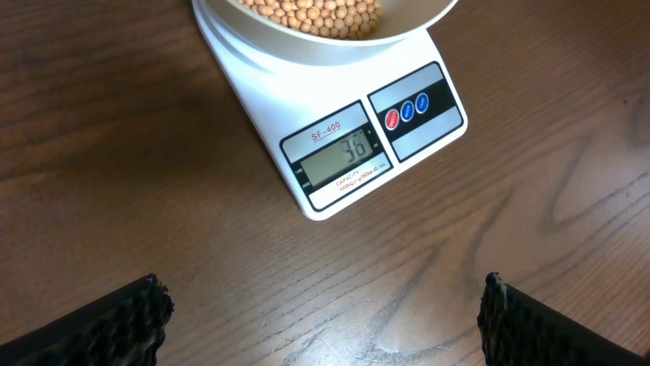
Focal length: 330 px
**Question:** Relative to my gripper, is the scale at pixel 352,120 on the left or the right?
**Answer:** I'd say right.

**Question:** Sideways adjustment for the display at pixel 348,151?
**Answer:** Probably 1.5 cm to the right.

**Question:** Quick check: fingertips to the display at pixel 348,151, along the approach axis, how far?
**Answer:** That'd be 14.6 cm.

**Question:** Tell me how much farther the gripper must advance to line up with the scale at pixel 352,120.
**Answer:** 15.7 cm more.

